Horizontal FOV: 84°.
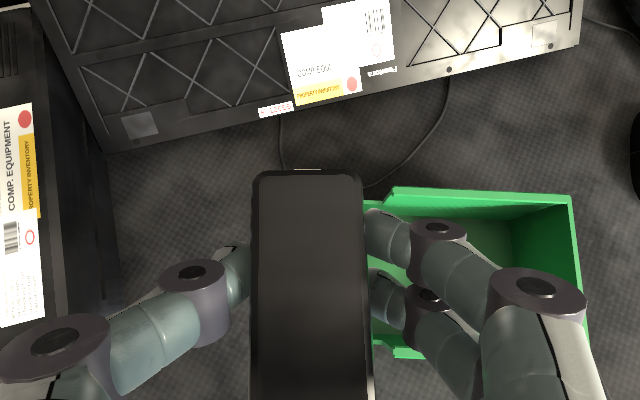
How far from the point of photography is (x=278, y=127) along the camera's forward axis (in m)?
0.327

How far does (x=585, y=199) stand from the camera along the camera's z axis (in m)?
0.315

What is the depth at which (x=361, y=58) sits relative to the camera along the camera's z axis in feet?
0.987

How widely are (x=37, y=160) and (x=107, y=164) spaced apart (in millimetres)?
79

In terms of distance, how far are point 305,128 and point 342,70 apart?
61mm

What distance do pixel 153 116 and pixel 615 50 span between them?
444mm

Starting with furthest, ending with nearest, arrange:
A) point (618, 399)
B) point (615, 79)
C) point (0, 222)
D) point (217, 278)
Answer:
point (615, 79)
point (618, 399)
point (0, 222)
point (217, 278)

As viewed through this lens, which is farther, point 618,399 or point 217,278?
point 618,399

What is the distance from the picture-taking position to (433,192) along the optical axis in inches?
9.32

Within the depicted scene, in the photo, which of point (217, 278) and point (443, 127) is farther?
point (443, 127)

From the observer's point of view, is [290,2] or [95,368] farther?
[290,2]

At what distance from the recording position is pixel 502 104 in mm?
336

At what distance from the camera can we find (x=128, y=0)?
26.0 centimetres

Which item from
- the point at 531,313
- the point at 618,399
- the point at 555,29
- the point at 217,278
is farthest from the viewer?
the point at 555,29

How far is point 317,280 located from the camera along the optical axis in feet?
0.341

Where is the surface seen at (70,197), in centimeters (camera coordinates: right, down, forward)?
(-17.3, -0.2, 24.4)

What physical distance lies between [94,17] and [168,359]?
277mm

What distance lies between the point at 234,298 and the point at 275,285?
1.4 centimetres

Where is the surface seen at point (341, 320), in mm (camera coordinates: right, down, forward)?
(6, 35, 101)

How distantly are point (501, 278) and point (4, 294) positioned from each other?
27.5 cm

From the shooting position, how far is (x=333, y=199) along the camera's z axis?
110 mm

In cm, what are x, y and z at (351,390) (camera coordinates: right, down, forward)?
(0.9, 5.2, 9.7)

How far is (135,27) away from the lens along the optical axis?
267mm
